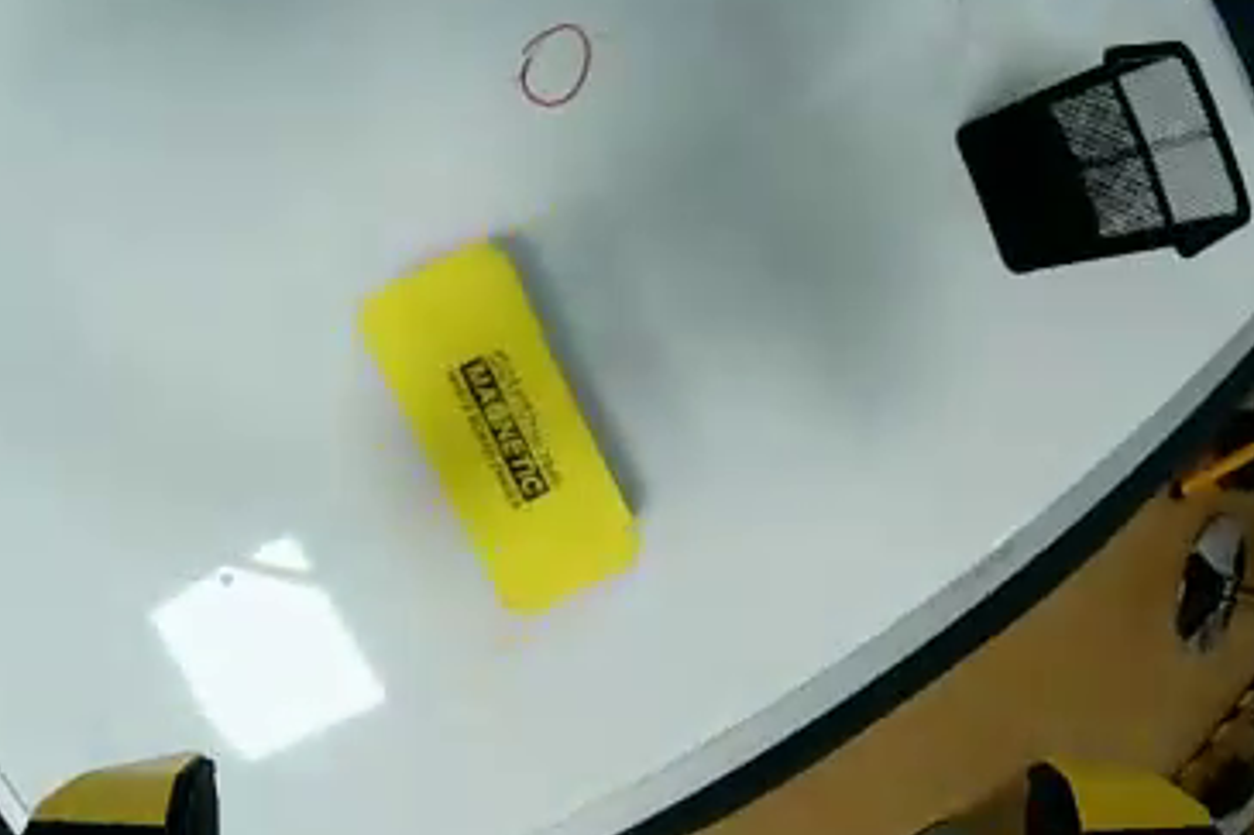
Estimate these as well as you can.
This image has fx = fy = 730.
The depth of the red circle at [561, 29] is 23 cm.
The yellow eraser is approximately 5 cm in width.
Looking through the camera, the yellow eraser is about 21 cm away.
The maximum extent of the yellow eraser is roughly 11 cm.
